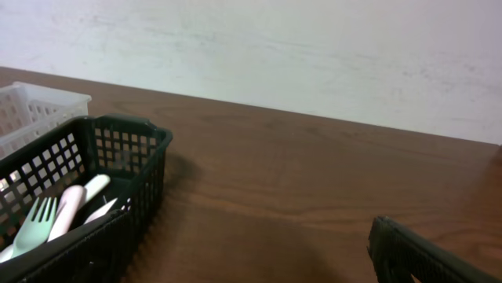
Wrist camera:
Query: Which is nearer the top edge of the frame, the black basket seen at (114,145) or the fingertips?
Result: the black basket seen at (114,145)
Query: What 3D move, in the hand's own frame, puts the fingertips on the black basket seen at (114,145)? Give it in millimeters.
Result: 174 left, 69 down and 220 forward
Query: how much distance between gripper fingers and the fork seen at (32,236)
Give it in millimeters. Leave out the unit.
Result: 261
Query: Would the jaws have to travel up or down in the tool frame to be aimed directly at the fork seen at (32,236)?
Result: down
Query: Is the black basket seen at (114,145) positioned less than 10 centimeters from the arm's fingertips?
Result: no
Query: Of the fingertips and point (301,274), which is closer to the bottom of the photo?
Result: point (301,274)
